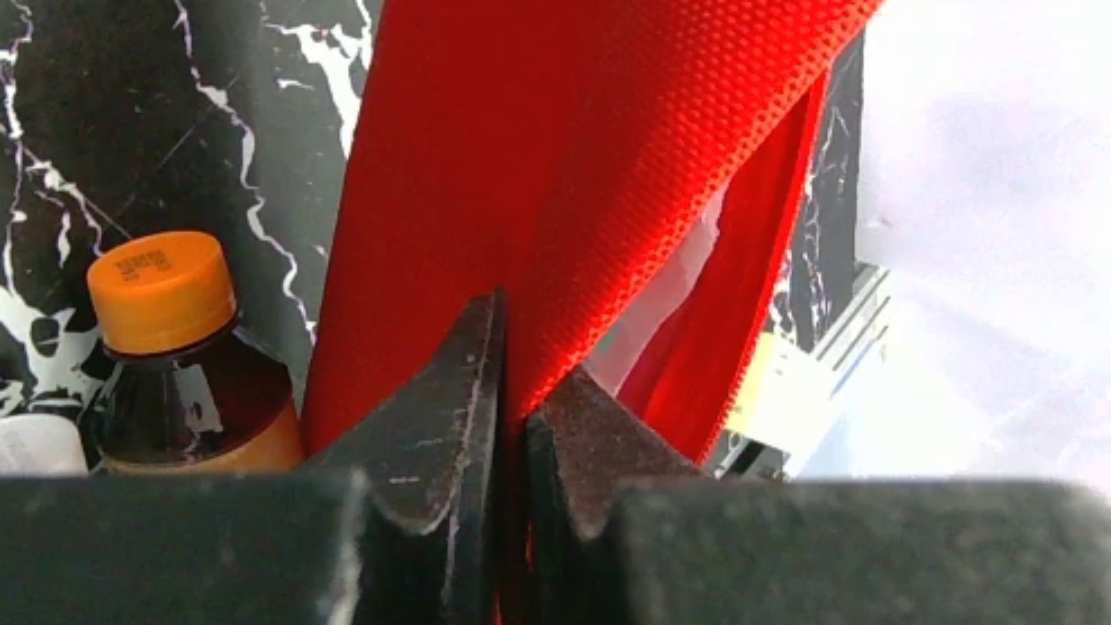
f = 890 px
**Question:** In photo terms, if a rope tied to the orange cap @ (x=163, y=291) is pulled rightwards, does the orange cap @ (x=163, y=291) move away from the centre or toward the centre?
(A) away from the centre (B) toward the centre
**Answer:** B

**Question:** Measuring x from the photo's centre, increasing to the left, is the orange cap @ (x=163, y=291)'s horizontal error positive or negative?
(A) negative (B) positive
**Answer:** B

